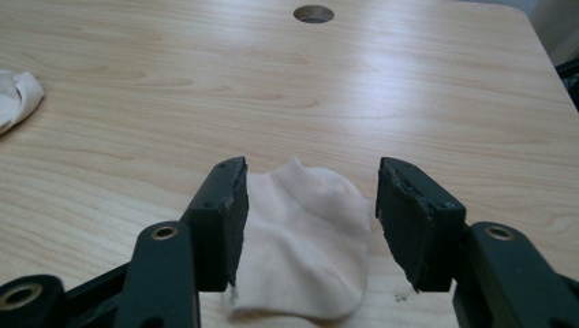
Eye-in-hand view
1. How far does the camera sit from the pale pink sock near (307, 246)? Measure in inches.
approx. 7 inches
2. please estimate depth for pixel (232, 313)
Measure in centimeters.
approx. 15 centimeters
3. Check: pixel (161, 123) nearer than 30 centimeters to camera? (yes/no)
yes
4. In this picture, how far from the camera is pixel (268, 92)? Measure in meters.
approx. 0.26 meters
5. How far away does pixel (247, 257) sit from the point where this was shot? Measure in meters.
approx. 0.17 meters
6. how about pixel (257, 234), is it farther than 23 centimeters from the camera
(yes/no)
no
